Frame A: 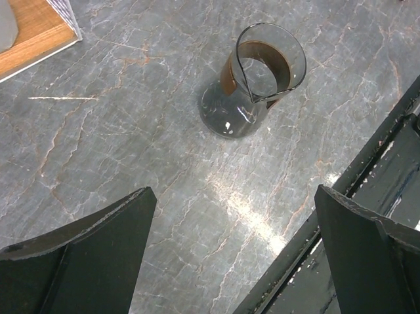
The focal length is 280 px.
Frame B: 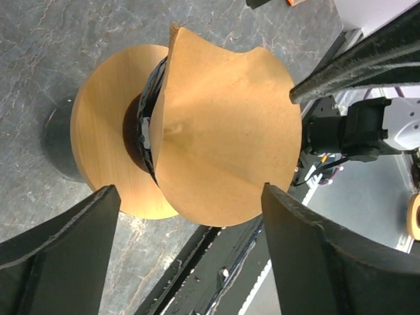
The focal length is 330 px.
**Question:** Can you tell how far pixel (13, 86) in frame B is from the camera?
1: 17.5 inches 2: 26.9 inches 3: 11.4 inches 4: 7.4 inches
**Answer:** 3

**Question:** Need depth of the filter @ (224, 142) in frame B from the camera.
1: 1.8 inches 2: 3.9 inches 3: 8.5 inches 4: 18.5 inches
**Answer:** 3

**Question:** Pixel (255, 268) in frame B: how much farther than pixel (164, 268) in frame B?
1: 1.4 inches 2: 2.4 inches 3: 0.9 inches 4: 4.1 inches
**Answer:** 4

